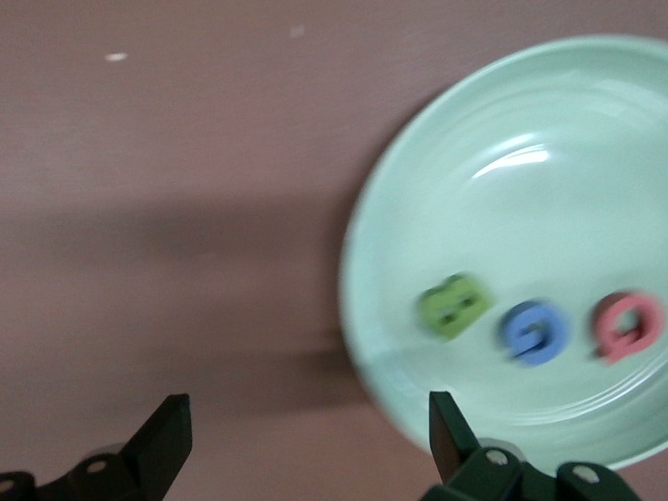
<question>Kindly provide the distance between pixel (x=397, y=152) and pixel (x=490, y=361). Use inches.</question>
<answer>4.6</answer>
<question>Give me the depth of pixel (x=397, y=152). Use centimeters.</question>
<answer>16.2</answer>
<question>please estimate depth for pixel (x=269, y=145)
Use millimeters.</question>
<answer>185</answer>
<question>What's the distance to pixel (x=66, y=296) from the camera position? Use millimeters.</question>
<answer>198</answer>
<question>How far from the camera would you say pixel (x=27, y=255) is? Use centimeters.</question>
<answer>19.3</answer>
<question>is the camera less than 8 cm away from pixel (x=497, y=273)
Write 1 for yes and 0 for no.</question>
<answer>0</answer>
